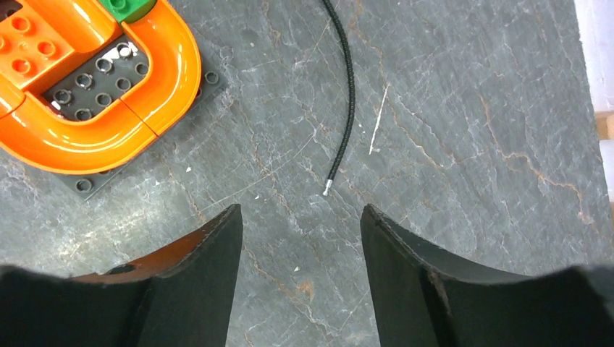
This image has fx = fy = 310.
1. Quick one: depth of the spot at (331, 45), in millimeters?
269 millimeters
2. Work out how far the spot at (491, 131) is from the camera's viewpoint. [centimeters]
34.1 centimeters
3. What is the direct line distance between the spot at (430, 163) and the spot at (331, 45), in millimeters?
151 millimeters
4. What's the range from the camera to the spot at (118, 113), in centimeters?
19.5 centimeters
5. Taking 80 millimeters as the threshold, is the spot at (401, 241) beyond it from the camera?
Yep
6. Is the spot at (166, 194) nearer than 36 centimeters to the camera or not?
Yep
